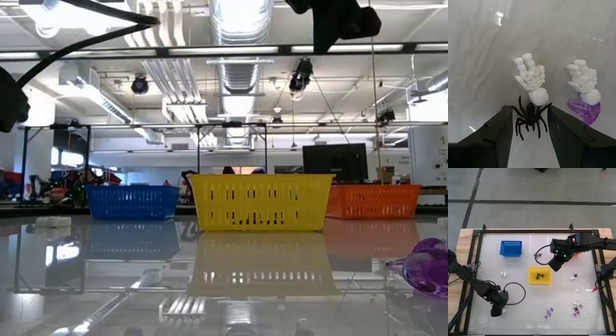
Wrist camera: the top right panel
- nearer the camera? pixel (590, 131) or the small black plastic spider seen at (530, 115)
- The closer one is pixel (590, 131).
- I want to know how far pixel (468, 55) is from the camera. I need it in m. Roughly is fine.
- Depth: 0.07 m.
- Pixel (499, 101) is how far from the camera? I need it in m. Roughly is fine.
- 0.08 m, roughly.
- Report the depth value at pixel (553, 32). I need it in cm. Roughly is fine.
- 8 cm, roughly.
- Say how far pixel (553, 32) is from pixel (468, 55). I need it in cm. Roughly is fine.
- Straight line: 5 cm.
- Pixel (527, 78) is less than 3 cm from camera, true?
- No
